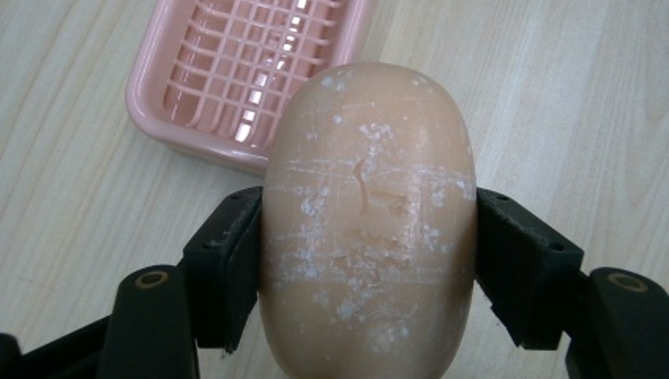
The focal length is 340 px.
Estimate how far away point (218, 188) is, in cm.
16.7
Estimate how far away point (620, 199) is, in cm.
16.7
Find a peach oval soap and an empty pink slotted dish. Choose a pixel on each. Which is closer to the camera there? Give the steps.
Peach oval soap: at (368, 220), depth ≈ 7.4 cm
Empty pink slotted dish: at (237, 71), depth ≈ 15.9 cm
Depths: 7.4 < 15.9
Answer: peach oval soap
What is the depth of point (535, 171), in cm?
16.9
